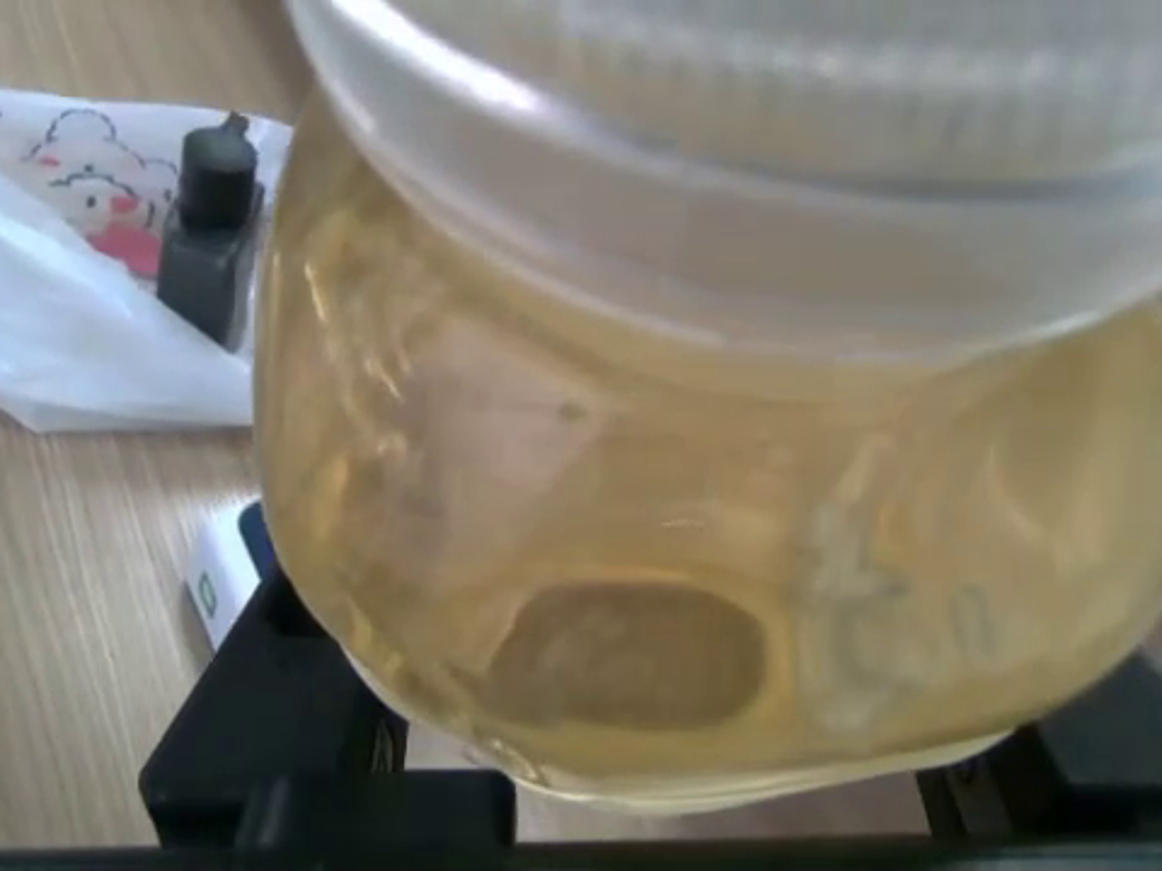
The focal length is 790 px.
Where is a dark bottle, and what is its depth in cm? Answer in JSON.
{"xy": [211, 221], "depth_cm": 35.9}
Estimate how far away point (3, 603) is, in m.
0.32
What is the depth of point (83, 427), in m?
0.38
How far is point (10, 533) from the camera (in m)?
0.34
